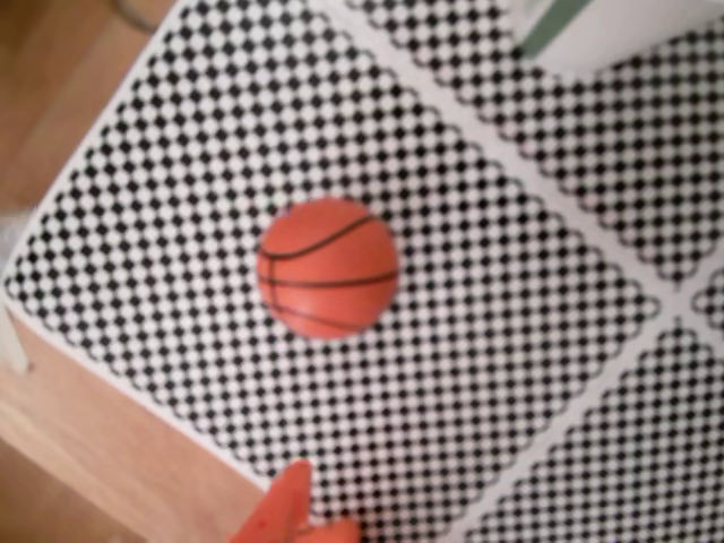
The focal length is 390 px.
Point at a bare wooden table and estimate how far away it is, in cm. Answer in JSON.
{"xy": [103, 442], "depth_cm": 22.2}
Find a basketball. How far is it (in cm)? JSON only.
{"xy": [329, 268], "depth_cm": 14.4}
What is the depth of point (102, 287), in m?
0.205
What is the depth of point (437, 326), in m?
0.212
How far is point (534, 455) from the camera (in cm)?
21.9
